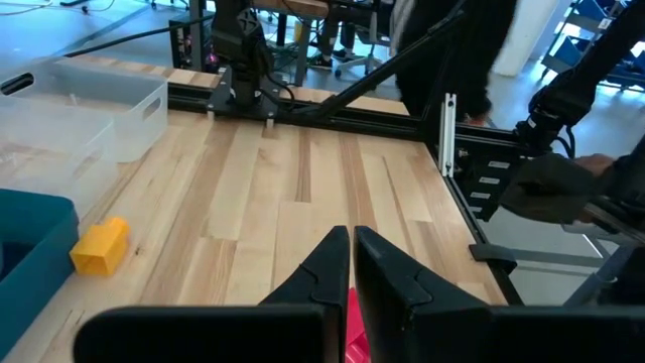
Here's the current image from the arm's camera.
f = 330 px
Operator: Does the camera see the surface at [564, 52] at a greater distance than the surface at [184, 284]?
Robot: Yes.
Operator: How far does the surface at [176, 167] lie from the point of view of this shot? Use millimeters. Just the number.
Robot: 469
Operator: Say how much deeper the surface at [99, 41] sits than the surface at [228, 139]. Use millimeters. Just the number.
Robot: 2311
